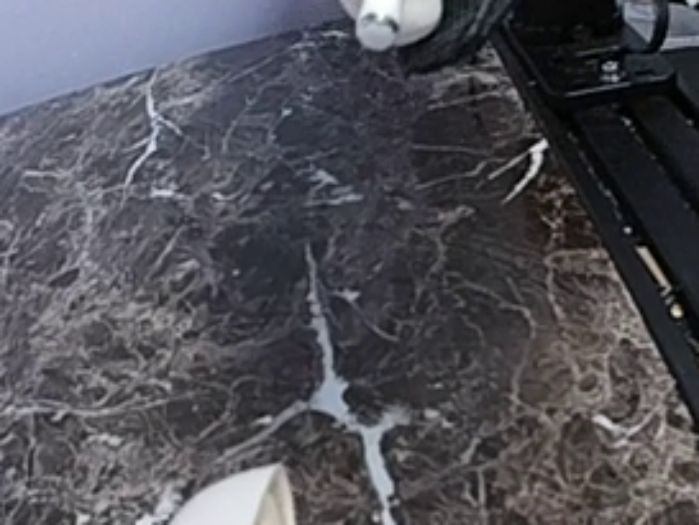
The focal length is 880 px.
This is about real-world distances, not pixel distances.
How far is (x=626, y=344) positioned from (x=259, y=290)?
0.15 metres

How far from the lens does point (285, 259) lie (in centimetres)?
37.9

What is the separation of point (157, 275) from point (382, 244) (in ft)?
0.34

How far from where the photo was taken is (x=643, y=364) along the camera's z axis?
27.6cm

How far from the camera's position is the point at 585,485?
24.1 centimetres

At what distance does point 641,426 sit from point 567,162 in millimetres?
169

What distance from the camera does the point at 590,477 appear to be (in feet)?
0.80

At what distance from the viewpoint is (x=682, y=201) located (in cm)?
34.8

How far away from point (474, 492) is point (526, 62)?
0.994ft

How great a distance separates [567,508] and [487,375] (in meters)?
0.06

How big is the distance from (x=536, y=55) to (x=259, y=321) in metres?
0.24

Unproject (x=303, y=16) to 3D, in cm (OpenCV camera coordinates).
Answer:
(-3.9, -20.4, 71.3)

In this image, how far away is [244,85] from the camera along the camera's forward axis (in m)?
0.57

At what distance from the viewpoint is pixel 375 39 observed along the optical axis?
0.378 ft

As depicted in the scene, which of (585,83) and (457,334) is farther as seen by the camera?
(585,83)

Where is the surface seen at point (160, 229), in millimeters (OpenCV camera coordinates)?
(-94, -17, 431)

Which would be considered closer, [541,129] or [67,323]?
[67,323]

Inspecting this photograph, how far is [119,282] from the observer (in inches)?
15.59

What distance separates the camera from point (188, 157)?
19.47 inches

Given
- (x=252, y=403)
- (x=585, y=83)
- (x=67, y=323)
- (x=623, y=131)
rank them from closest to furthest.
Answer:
(x=252, y=403) < (x=67, y=323) < (x=623, y=131) < (x=585, y=83)

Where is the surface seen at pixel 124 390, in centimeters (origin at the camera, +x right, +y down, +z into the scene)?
(-8.7, 4.8, 33.0)

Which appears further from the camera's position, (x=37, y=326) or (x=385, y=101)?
(x=385, y=101)

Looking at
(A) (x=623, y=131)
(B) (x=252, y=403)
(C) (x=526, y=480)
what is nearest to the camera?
(C) (x=526, y=480)
